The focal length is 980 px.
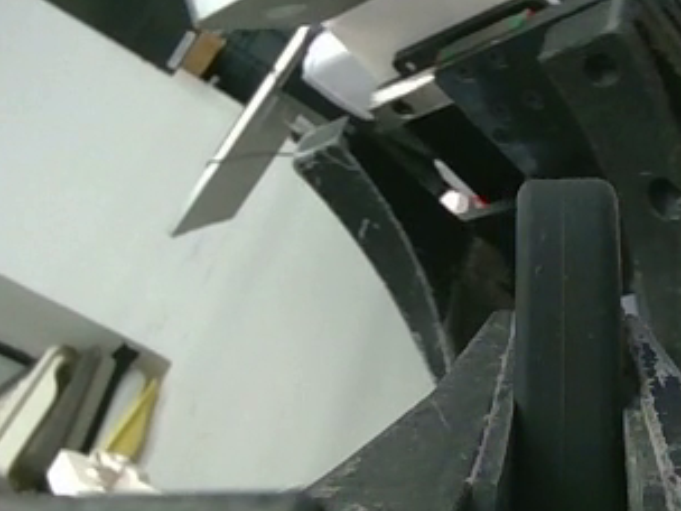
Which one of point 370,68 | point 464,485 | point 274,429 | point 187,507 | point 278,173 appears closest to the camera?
point 187,507

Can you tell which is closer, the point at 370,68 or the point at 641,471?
the point at 641,471

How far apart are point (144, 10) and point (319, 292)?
1850 millimetres

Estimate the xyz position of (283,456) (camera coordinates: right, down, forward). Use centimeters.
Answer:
(-13.8, 54.5, 279.5)

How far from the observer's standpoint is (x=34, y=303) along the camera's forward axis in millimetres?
2807

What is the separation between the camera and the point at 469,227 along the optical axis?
27.5 cm

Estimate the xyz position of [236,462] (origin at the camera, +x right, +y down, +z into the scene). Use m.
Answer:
(-0.256, 0.547, 2.748)

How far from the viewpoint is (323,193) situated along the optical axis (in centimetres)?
27.3

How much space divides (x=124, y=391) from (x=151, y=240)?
1.451ft

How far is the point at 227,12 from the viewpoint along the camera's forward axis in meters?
0.225

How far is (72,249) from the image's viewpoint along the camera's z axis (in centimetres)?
285.3

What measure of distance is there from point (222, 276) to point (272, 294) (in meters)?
0.149

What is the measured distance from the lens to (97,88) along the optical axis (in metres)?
3.096

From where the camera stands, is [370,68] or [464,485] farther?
[370,68]

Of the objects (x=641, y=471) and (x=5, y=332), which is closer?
(x=641, y=471)

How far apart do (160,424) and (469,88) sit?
2577 mm

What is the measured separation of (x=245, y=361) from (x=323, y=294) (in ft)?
1.099

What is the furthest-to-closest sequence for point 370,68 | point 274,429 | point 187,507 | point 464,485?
point 274,429
point 370,68
point 464,485
point 187,507

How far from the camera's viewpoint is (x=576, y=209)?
0.407ft

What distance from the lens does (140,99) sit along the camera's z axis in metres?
3.132

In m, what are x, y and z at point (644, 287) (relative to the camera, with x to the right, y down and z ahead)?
(0.070, 0.008, 0.217)

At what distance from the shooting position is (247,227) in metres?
3.073

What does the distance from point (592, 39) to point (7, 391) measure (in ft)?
9.350
